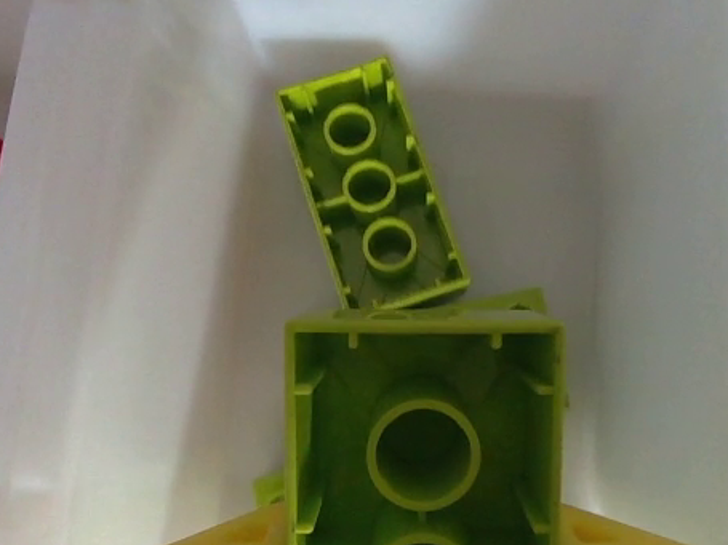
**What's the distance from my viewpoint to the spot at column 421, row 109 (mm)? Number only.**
185

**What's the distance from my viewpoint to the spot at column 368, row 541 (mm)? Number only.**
75

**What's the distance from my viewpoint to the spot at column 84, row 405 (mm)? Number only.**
106

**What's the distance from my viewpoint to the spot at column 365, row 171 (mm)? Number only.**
162

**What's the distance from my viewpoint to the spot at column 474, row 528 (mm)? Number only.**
79

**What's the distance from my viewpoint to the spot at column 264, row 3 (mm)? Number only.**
148

